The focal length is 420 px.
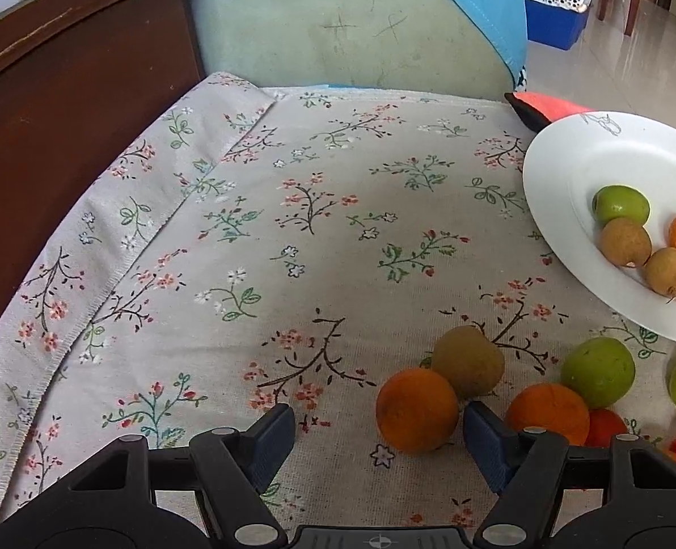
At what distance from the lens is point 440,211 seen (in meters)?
0.248

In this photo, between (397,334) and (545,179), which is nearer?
(397,334)

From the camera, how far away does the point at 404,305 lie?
20.0cm

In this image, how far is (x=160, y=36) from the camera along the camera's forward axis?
0.307 metres

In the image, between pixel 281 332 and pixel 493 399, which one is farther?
pixel 281 332

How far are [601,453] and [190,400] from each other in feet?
0.535

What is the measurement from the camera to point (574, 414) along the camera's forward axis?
0.132m

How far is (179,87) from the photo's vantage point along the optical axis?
0.353 m

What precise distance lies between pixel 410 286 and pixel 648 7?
14.500 ft

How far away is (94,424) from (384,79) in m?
0.367

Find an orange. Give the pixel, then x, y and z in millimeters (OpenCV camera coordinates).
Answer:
(417, 410), at (27, 48, 141)

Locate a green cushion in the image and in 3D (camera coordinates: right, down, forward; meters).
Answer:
[342, 26], at (-0.002, -0.230, 0.346)

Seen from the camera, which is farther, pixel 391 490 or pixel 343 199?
pixel 343 199

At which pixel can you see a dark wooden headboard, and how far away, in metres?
(41, 117), 0.204 metres

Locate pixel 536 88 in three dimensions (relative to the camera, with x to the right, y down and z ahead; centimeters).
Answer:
(57.8, -57.8, 109.2)

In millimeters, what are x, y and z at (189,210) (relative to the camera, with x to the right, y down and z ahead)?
(-103, -45, 279)

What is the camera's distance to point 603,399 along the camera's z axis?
139mm

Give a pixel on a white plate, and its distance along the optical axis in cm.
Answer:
(568,156), 25.0 cm

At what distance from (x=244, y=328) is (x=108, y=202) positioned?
0.137 meters

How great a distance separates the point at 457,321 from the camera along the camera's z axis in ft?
0.622

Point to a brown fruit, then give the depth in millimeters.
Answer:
[466, 360], 155 millimeters

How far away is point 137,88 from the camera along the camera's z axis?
29.4cm
